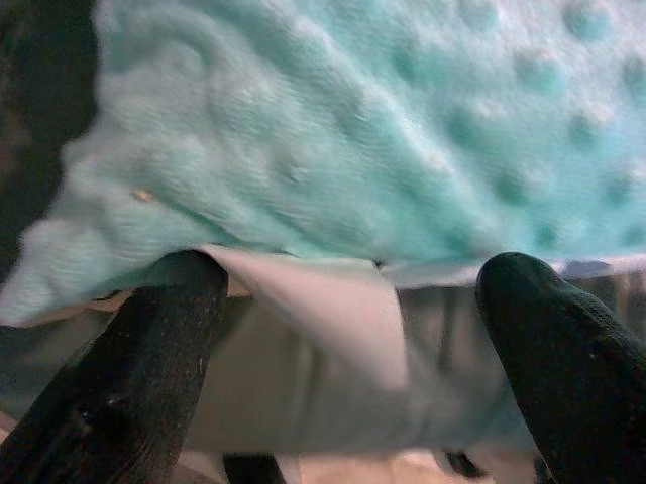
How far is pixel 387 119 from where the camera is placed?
0.284ft

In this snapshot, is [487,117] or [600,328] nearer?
[600,328]

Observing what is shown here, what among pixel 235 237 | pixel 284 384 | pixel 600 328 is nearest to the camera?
pixel 600 328

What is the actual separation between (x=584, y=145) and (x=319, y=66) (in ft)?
0.219

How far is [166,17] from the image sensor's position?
86 mm

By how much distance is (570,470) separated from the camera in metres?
0.068

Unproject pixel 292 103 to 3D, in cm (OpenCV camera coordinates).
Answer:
(-0.7, -2.8, 8.4)

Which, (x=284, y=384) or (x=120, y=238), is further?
(x=284, y=384)

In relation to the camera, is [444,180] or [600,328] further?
[444,180]

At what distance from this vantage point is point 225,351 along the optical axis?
17.2cm

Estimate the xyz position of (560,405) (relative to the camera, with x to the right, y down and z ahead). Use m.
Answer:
(0.040, 0.028, 0.070)

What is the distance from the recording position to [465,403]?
194 millimetres

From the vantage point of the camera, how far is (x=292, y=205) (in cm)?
8.8

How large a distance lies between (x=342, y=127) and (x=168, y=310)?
50 mm

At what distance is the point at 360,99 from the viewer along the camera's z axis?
85 millimetres

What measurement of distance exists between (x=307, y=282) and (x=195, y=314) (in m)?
0.029

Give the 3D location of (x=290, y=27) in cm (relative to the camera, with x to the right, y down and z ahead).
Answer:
(-0.7, -4.1, 7.9)

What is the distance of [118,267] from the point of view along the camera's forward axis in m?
0.088

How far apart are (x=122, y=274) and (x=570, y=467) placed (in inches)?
3.69

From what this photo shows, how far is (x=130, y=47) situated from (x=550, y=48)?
0.095 m

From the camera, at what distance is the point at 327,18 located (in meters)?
0.080

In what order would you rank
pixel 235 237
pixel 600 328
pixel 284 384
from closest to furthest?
pixel 600 328, pixel 235 237, pixel 284 384

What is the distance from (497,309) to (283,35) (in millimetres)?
73
